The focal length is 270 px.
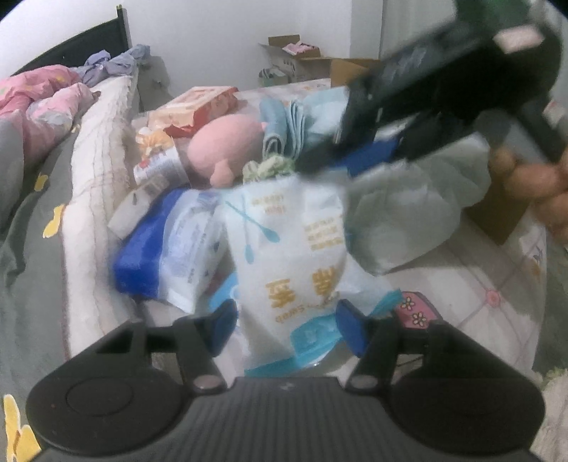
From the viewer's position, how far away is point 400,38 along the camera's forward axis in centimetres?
122.0

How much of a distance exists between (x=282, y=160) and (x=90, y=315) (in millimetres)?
206

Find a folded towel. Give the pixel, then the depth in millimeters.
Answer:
(280,128), 275 millimeters

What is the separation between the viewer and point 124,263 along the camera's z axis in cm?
18.9

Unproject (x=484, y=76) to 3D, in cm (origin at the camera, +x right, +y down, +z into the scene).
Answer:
(9.4, -7.9, 8.3)

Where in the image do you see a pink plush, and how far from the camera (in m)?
(227, 149), 0.275 m

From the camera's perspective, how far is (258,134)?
28.9 cm

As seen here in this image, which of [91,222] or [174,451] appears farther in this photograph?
[91,222]

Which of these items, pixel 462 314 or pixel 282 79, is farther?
pixel 282 79

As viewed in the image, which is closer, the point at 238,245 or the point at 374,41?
the point at 238,245

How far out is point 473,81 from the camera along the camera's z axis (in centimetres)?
8.6

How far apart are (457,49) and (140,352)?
0.166 m

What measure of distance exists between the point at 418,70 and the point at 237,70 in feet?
6.620

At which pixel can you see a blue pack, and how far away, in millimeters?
[170,249], 197 millimeters

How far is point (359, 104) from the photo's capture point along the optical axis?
110 mm

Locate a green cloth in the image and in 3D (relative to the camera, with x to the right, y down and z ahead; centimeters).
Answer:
(270, 169), at (-1.6, -6.4, 23.3)

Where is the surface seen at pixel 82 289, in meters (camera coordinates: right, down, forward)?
(-0.155, 0.037, 0.153)

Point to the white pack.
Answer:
(295, 249)

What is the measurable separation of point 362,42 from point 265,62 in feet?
2.512

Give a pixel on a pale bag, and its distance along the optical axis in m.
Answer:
(408, 213), 0.206 m

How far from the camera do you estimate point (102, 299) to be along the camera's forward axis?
158mm

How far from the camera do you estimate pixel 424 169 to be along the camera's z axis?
0.684 feet

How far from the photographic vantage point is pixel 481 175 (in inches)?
8.48
